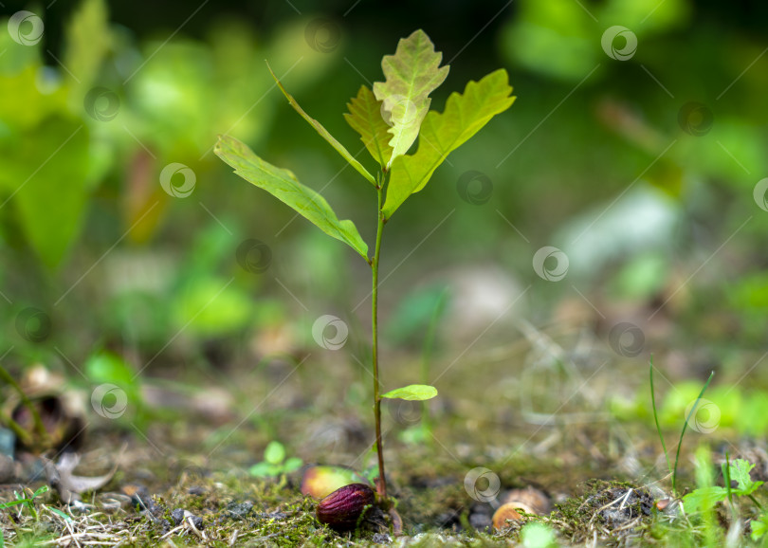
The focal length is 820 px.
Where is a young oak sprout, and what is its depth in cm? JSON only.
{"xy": [396, 166], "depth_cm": 28.4}
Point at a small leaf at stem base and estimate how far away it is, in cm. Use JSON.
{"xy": [412, 392], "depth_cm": 27.6}
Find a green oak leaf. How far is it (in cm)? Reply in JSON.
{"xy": [289, 191], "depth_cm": 28.7}
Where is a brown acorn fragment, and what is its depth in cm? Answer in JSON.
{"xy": [345, 506], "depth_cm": 29.0}
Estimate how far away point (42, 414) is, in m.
0.37
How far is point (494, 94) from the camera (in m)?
0.28
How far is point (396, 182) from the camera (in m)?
0.29
